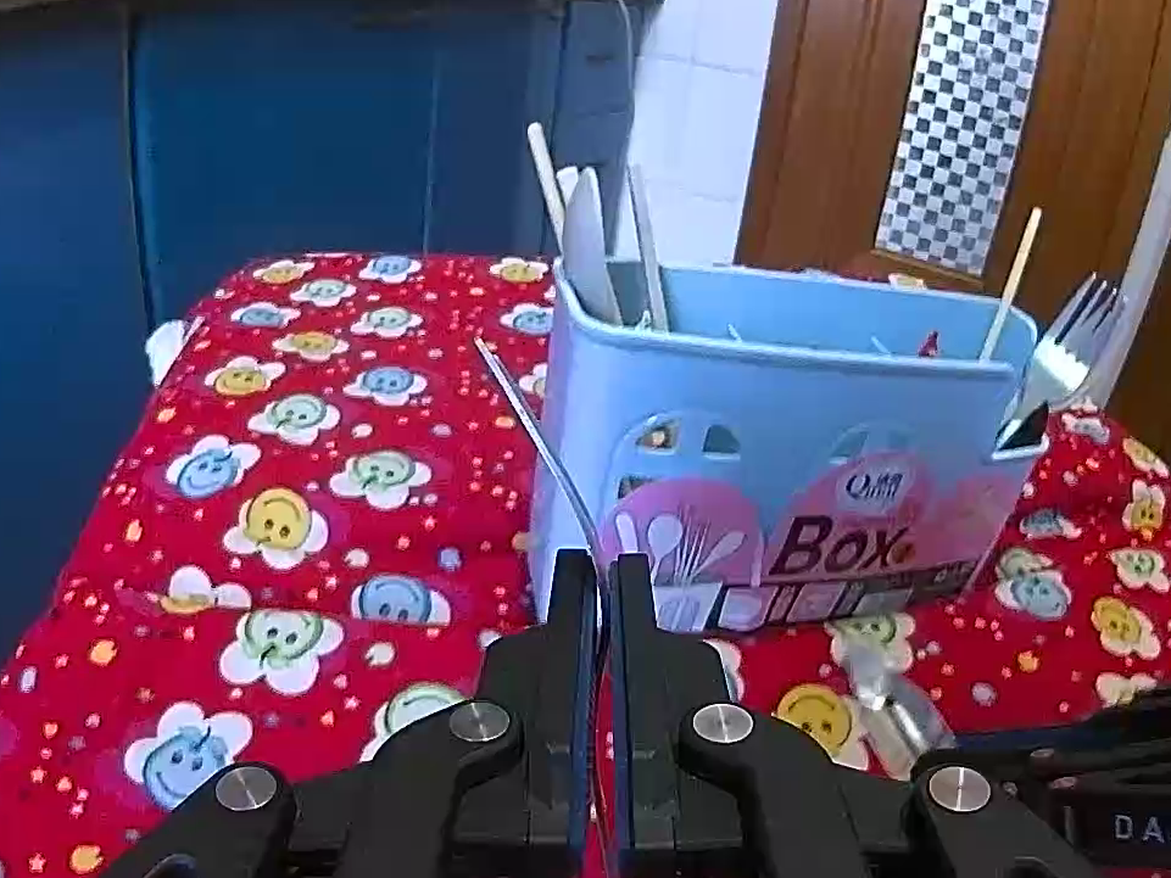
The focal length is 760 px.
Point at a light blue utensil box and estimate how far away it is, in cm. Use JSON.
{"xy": [791, 464], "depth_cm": 22.1}
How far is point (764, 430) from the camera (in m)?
0.214
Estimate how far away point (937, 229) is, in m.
1.487
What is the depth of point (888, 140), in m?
1.439
